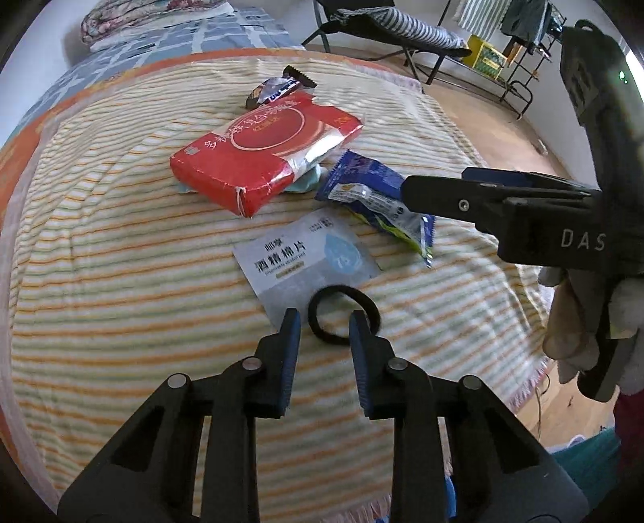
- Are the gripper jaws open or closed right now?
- The gripper jaws are open.
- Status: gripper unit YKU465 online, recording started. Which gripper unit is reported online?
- The unit reported online is YKU465.
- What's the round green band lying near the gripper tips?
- The band is black, not green.
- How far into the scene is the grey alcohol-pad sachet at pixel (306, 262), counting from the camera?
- 149 mm
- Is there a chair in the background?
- Yes, there is.
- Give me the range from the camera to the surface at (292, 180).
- 142 mm
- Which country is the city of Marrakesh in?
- Morocco
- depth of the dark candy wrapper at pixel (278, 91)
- 201 mm
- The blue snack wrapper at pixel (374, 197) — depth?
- 161 mm
